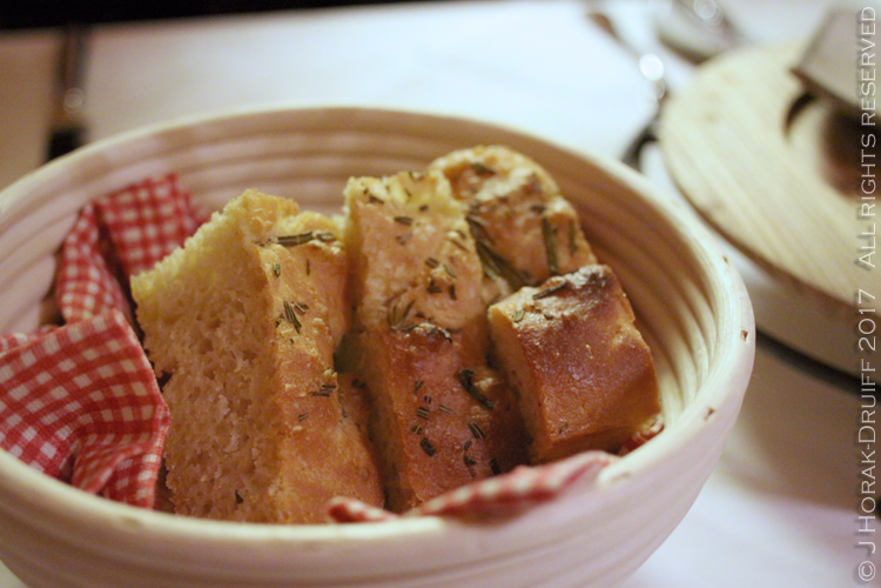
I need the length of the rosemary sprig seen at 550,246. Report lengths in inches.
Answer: about 0.7 inches
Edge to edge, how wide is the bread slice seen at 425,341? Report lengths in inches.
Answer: about 1.5 inches
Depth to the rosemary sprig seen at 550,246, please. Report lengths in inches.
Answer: about 11.8 inches
